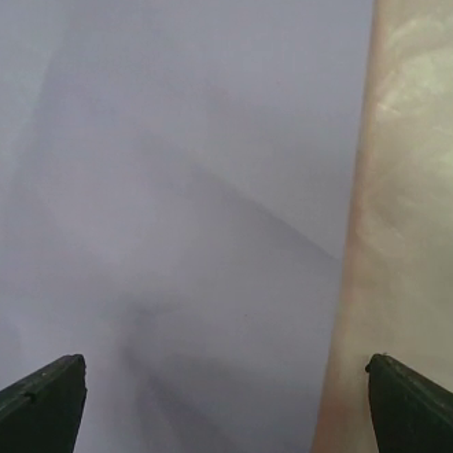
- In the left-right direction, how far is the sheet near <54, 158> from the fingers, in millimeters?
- 61 mm to the left
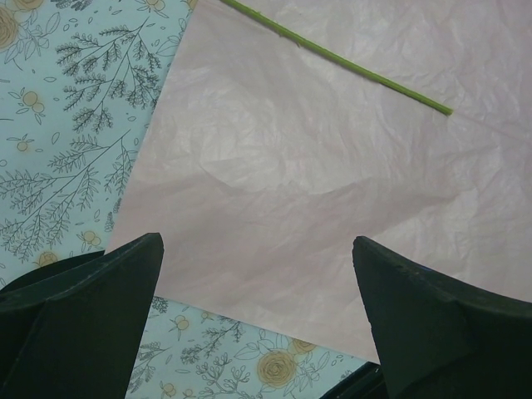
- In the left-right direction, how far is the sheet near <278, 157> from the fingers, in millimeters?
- 18 mm to the right
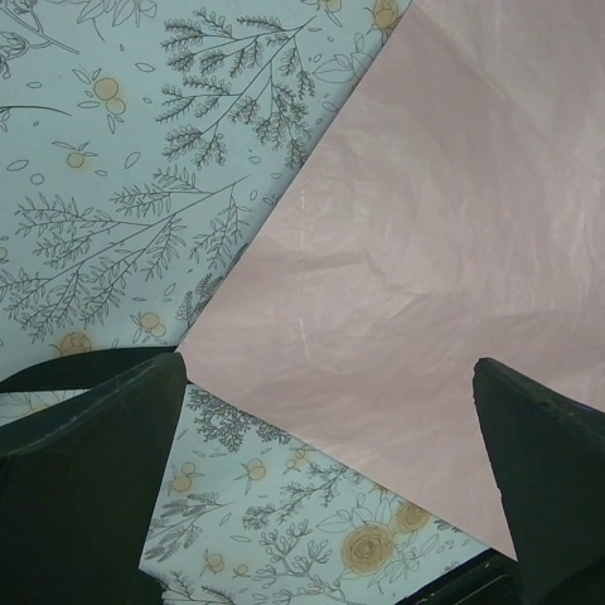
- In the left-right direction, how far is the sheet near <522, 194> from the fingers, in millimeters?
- 132 mm to the right
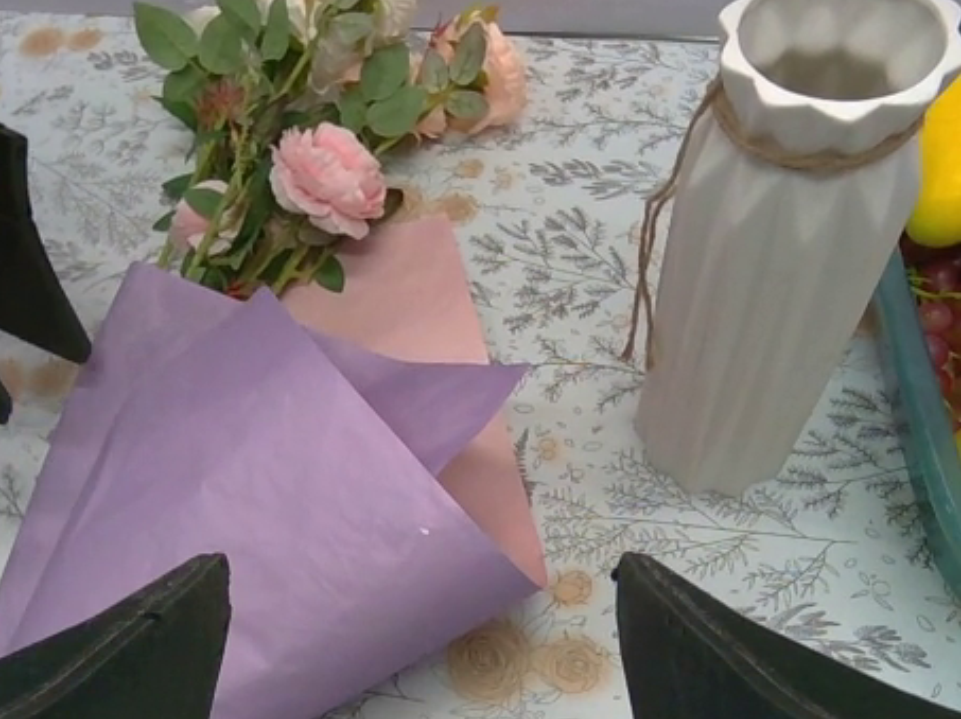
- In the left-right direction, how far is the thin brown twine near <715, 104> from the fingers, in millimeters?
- 94 mm to the right
